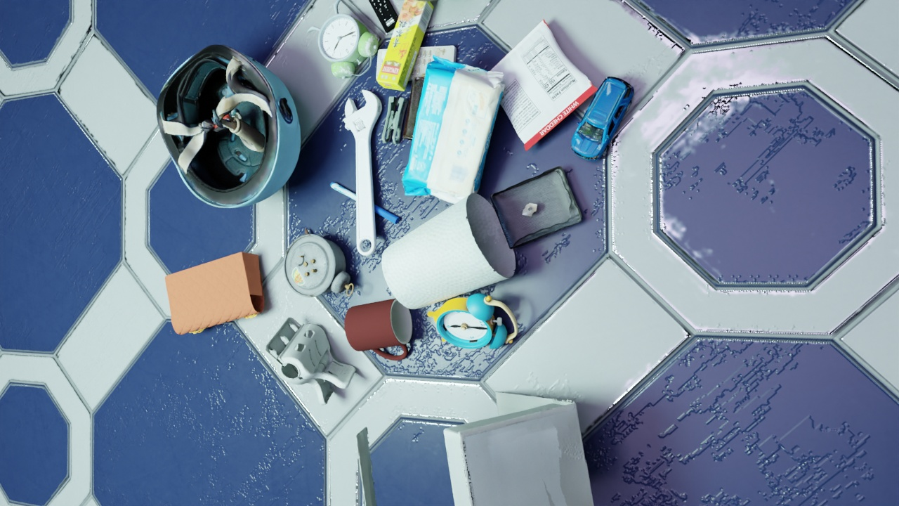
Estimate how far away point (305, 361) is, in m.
1.004
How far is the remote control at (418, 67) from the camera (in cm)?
103.2
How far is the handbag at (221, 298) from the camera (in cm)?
114.4
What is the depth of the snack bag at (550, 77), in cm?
93.8
